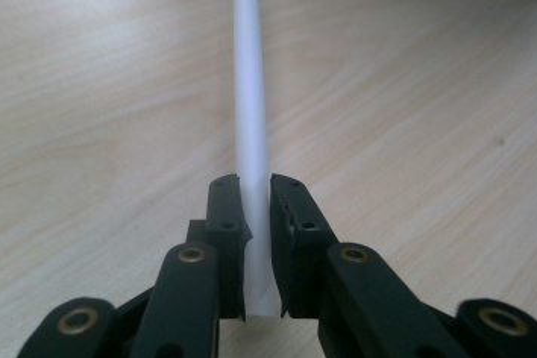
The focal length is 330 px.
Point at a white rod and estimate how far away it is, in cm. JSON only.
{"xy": [260, 287], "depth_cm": 9.5}
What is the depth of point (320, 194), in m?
0.15
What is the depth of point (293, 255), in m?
0.08
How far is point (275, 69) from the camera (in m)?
0.18
